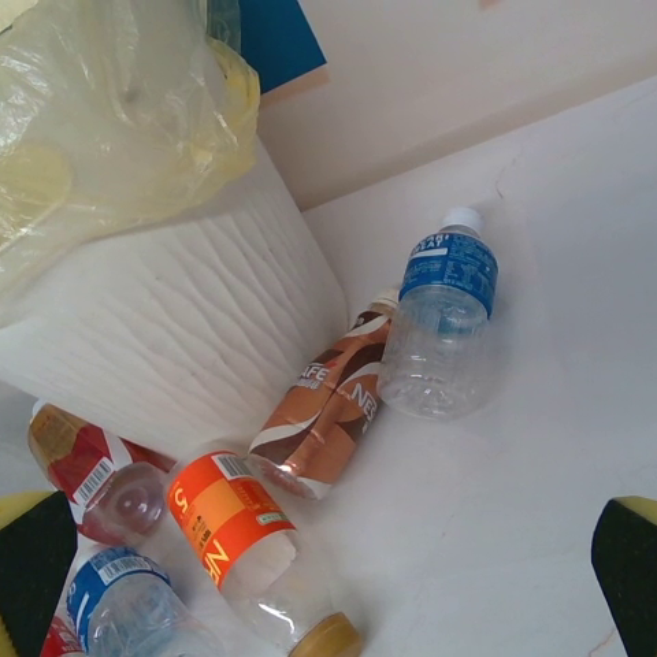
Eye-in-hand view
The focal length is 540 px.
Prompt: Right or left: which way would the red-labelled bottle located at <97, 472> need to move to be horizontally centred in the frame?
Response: right

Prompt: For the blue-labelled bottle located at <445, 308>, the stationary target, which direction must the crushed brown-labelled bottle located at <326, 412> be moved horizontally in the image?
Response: right

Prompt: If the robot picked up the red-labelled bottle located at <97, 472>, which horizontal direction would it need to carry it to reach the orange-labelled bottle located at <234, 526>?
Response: right

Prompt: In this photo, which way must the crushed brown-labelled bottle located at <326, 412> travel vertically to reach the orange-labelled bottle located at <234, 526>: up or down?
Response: down

